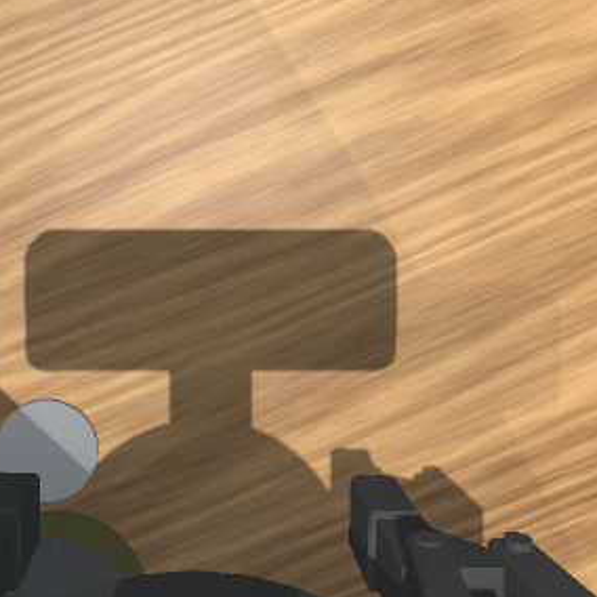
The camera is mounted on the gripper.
the coin at pixel column 49, row 446 camera range	18.7 cm
depth of pixel column 377, row 207	19.2 cm
the coin at pixel column 49, row 446 / pixel column 457, row 524 distance	10.7 cm
direct distance pixel column 415, row 78–pixel column 333, row 17	2.6 cm
measured depth of pixel column 457, row 524	20.6 cm
camera depth of pixel column 476, row 429	20.3 cm
pixel column 213, row 335 distance to camera	19.1 cm
